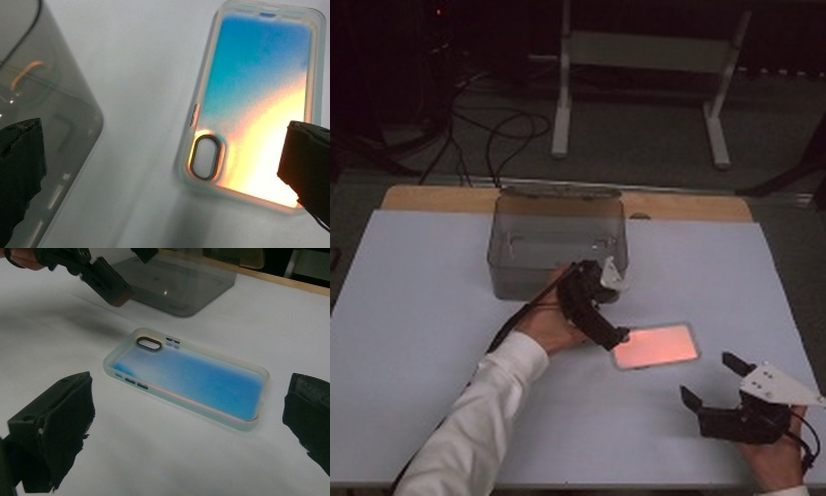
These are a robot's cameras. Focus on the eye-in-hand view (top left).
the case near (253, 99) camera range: 17.0 centimetres.
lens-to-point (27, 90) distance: 8.1 centimetres.
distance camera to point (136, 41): 19.0 centimetres.
